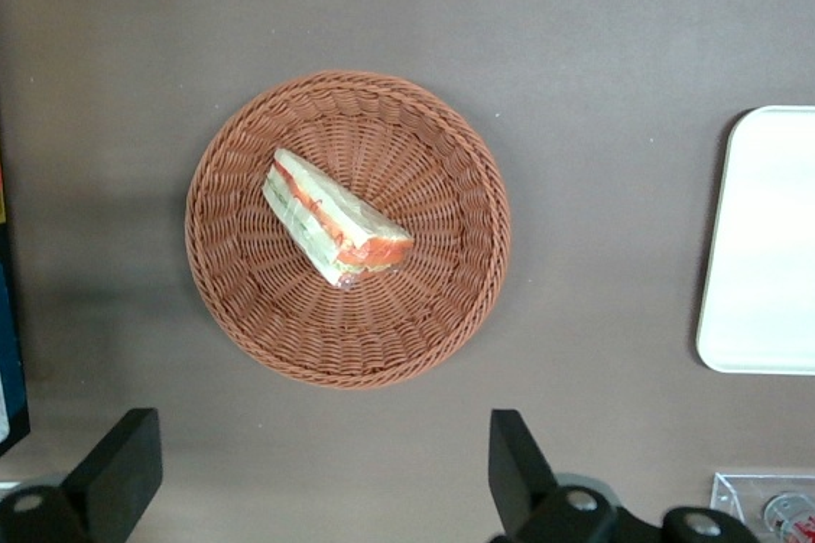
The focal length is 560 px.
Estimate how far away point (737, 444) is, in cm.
59.7
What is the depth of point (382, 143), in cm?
52.4
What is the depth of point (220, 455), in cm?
62.6
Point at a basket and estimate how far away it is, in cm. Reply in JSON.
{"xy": [240, 130], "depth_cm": 48.9}
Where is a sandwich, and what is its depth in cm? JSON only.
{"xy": [335, 220], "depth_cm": 44.6}
